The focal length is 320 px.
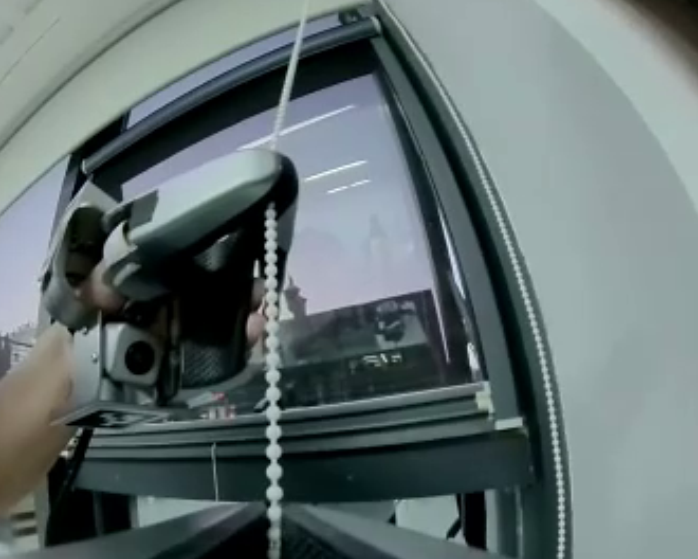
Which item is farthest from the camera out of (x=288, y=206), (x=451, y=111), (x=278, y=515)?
(x=451, y=111)

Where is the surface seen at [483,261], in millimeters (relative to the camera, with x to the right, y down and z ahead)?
(173, -26, 418)

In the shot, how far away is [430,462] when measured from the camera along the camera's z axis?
0.351 meters

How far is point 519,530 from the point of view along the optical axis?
0.358 metres

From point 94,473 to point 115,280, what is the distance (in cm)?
56.6

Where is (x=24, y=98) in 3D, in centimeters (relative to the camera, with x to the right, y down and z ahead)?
(-132.4, -90.3, 91.7)

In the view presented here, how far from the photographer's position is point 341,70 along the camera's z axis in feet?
2.244

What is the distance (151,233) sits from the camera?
0.455ft

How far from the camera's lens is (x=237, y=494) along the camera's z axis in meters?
0.362

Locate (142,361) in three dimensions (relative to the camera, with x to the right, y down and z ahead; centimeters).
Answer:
(-11.4, 4.2, 15.0)

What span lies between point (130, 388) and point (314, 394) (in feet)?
1.108

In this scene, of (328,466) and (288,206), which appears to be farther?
(328,466)

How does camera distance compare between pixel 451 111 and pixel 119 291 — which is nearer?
pixel 119 291

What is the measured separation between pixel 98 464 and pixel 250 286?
0.580m

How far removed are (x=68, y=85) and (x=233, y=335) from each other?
58.63 inches

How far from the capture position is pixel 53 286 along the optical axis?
137 mm

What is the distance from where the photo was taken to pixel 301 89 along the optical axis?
0.706 meters

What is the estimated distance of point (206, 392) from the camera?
164 mm

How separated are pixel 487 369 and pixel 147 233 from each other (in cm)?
37.4

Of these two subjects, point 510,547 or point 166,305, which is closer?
point 166,305

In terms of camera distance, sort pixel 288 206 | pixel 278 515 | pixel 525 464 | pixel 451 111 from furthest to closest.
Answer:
pixel 451 111 > pixel 525 464 > pixel 288 206 > pixel 278 515

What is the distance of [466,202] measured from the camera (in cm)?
45.7

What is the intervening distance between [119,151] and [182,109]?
204 mm
